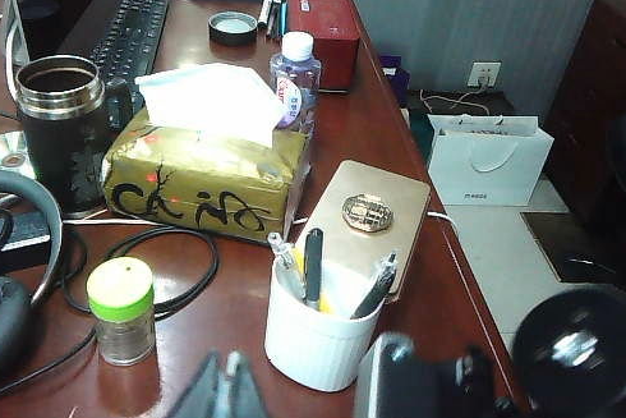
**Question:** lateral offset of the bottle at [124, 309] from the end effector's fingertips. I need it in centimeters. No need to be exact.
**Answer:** Left 11 cm.

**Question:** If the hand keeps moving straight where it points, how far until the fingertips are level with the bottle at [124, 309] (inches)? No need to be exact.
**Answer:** 10 in.

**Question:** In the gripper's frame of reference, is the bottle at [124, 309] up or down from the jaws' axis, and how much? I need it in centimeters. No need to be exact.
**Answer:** Down 25 cm.

